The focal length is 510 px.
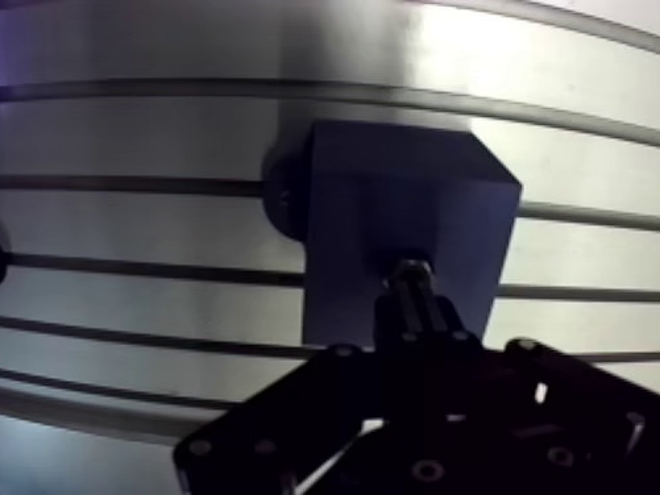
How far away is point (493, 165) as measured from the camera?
18.5 centimetres

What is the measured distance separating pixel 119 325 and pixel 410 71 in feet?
0.71

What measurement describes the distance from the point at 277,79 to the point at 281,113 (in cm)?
1.6

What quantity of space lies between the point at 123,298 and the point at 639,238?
303 millimetres

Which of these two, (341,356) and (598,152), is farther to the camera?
(598,152)

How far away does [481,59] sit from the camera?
0.699 feet

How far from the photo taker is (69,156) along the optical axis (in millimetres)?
233

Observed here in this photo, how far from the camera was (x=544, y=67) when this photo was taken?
214 millimetres

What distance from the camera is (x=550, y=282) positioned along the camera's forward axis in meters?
0.27

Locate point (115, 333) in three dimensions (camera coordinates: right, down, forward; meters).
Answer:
(-0.133, 0.053, 0.291)

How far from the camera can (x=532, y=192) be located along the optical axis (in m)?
0.24

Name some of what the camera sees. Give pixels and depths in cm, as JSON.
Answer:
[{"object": "block", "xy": [358, 237], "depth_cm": 17.6}]

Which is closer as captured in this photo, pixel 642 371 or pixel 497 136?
pixel 497 136

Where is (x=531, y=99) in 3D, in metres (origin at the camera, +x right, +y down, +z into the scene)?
(0.096, -0.071, 0.221)

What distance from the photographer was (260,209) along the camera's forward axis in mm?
249

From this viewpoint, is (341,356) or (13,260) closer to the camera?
(341,356)

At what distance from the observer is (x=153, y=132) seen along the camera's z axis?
22.9cm

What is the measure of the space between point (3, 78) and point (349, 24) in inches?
6.99
